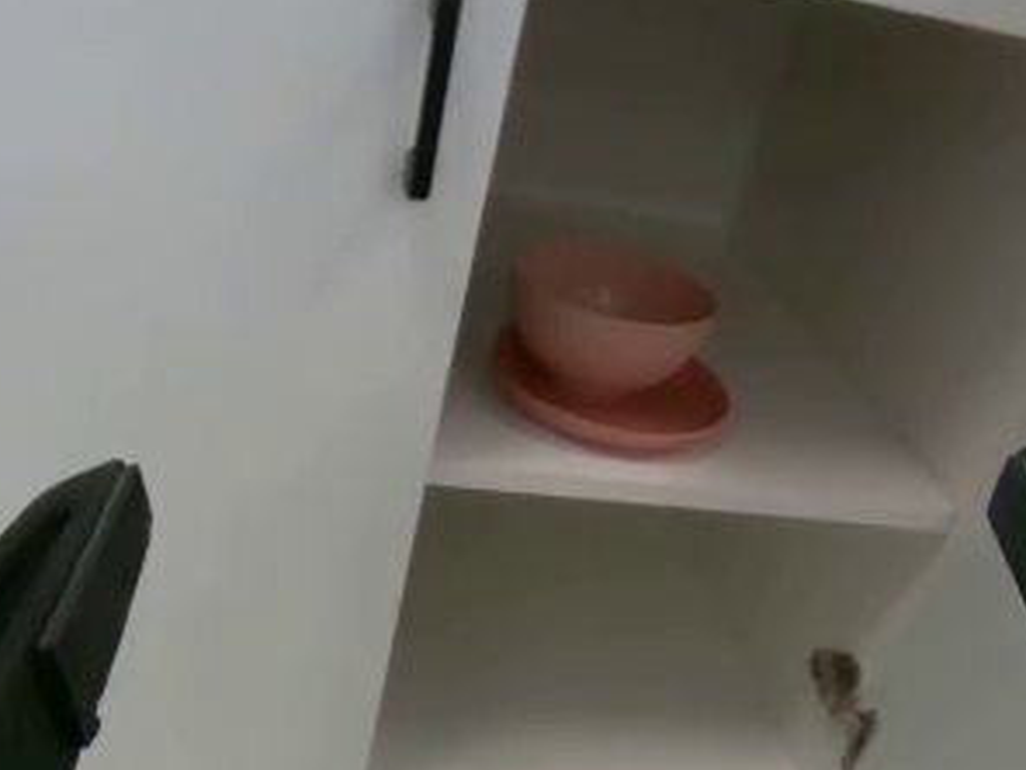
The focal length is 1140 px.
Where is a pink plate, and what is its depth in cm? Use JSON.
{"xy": [674, 414], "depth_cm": 73.9}
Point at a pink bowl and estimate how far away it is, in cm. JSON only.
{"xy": [604, 341], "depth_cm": 71.2}
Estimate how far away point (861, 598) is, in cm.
84.0
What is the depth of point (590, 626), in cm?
97.9
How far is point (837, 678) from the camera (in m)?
0.860
